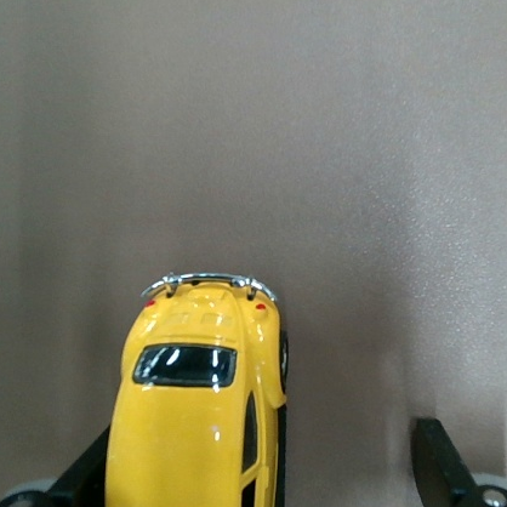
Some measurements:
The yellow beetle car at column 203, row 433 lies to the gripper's left.
